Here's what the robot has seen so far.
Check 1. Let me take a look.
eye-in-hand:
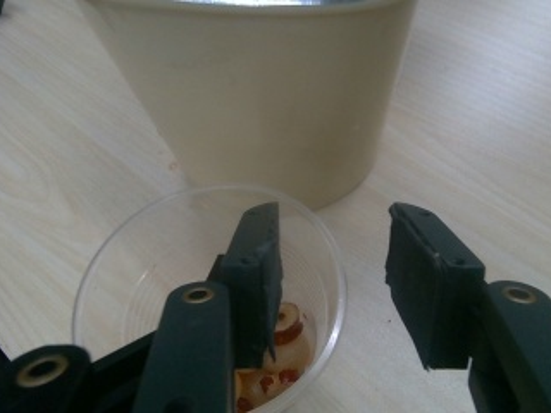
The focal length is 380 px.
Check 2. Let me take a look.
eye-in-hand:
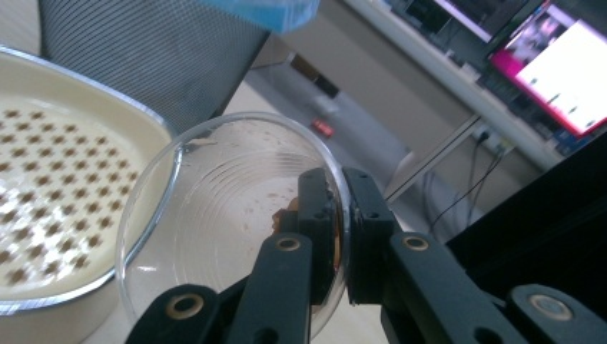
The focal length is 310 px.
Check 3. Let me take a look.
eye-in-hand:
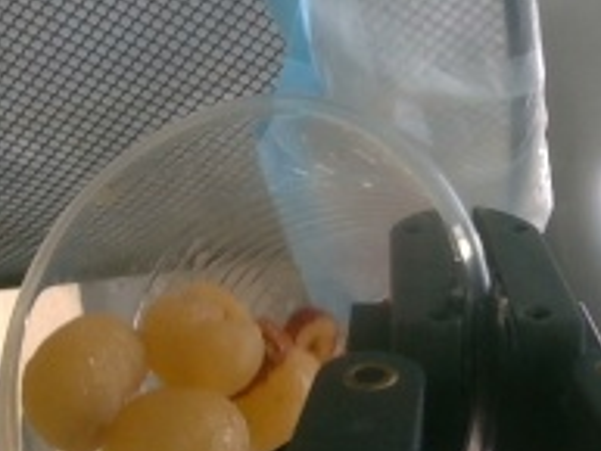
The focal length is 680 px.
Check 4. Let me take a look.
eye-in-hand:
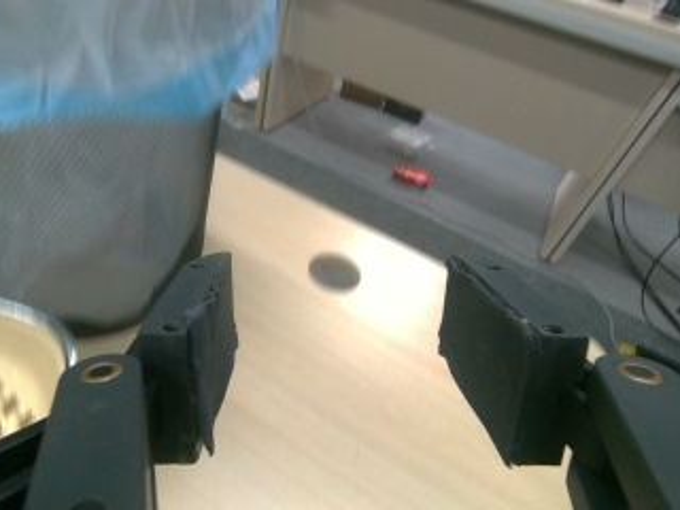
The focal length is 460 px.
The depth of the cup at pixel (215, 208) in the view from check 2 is 0.151 m.
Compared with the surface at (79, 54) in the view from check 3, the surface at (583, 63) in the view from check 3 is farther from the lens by 2.167 m.
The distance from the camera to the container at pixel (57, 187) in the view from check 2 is 0.168 m.
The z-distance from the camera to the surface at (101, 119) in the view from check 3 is 0.210 m.
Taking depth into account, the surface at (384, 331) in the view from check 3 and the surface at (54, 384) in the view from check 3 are 0.078 m apart.
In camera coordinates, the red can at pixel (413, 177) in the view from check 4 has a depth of 1.749 m.
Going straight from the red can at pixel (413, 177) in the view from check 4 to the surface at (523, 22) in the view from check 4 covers 0.618 m.
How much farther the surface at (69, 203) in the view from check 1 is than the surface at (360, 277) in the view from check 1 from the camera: 0.038 m.
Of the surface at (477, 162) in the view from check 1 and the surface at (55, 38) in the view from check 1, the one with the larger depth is the surface at (55, 38) in the view from check 1.
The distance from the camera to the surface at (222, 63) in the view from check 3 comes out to 0.200 m.
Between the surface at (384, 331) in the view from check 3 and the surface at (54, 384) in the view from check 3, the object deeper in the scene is the surface at (54, 384) in the view from check 3.
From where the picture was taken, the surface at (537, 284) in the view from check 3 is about 0.081 m away.
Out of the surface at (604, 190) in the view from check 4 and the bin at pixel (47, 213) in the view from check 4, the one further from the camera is the surface at (604, 190) in the view from check 4.
